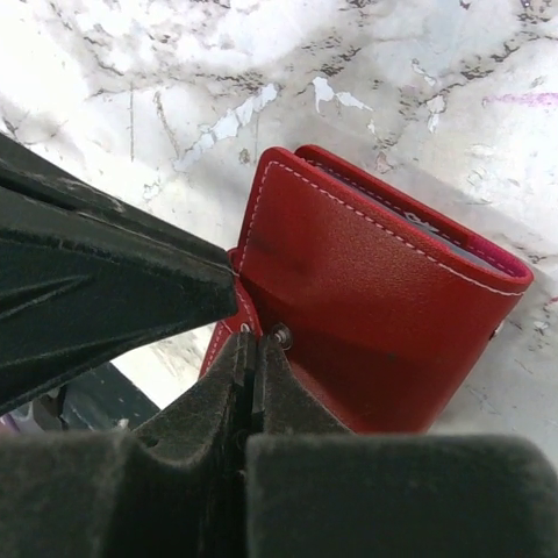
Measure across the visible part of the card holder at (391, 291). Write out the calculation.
True size ≈ 7.5 cm
Edge pixels: (232, 249), (485, 346)
Size in the image = √((485 − 232)² + (346 − 249)²) = 271 px
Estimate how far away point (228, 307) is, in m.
0.129
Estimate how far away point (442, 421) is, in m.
0.151
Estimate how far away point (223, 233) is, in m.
0.191
